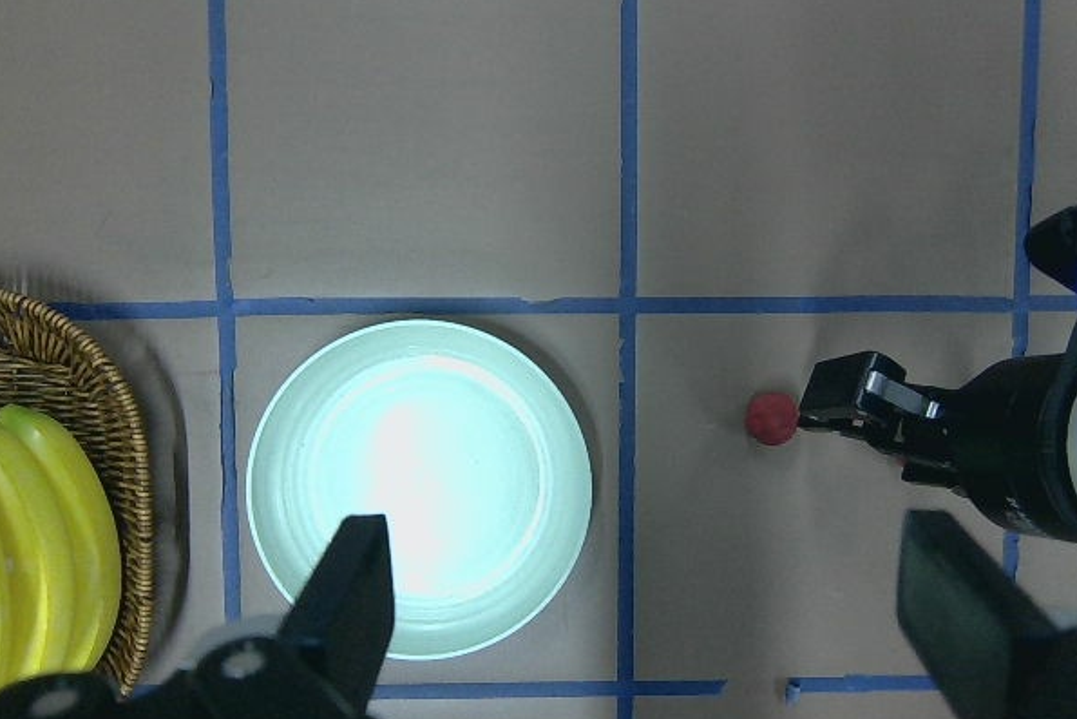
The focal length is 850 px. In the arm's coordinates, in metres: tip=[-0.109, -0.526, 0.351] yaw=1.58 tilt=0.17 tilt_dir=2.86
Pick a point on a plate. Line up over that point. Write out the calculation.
Plate: pixel (420, 486)
Spot straight below the gripper: (588, 375)
Error right in the picture ~ -0.101 m
Error up in the picture ~ -0.063 m
Picture right, in the arm's axes = (cos(yaw), sin(yaw)) = (cos(1.58), sin(1.58)) = (-0.009, 1.000)
Picture up, in the arm's axes = (-sin(yaw), cos(yaw)) = (-1.000, -0.009)
Move = error right * picture right + error up * picture up = -0.101 * (-0.009, 1.000) + (-0.063) * (-1.000, -0.009) = (0.064, -0.100) m
New position = tip + move = (-0.109, -0.526) + (0.064, -0.100) = (-0.045, -0.626) m
Length of the move = sqrt(0.064**2 + (-0.100)**2) = 0.119 m
Already lined up (within 0.02 m)? 0.119 >= 0.02, so no
